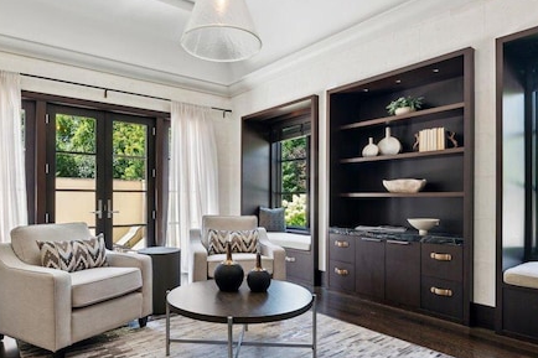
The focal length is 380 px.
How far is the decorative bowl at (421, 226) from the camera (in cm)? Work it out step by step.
Opposite edges: (407, 222), (439, 221)
True size ≈ 31.0 cm
Apparent size = √((439 − 407)² + (222 − 221)²) = 32 px
Depth = focal length × true size ÷ apparent size = 380 × 31.0 ÷ 32 = 368.1 cm
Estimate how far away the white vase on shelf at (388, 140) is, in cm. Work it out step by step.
Opposite edges: (389, 127), (389, 155)
True size ≈ 30.7 cm
Apparent size = 155 − 127 = 28 px
Depth = focal length × true size ÷ apparent size = 380 × 30.7 ÷ 28 = 416.6 cm
